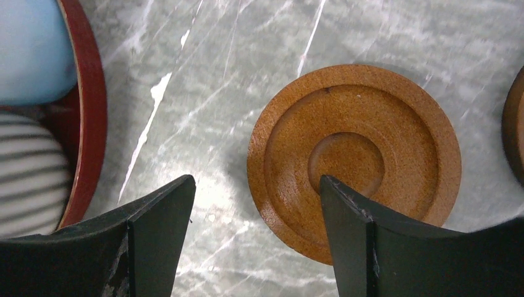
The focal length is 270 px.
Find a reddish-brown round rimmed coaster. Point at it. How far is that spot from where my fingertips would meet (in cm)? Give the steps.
Where the fingertips would meet: pixel (256, 181), depth ≈ 14.9 cm
Reddish-brown round rimmed coaster: pixel (351, 125), depth ≈ 14.2 cm
Ahead = object depth - fingertip depth = 14.2 - 14.9 = -0.7 cm
Right of the fingertips ≈ 5.1 cm
Down from the fingertips ≈ -3.0 cm
Straight-line distance = sqrt(ahead^2 + right^2 + down^2) = sqrt((-0.7)^2 + 5.1^2 + (-3.0)^2) = 6.0 cm
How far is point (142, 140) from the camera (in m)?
0.185
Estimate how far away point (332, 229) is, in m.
0.120
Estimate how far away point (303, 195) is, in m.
0.154
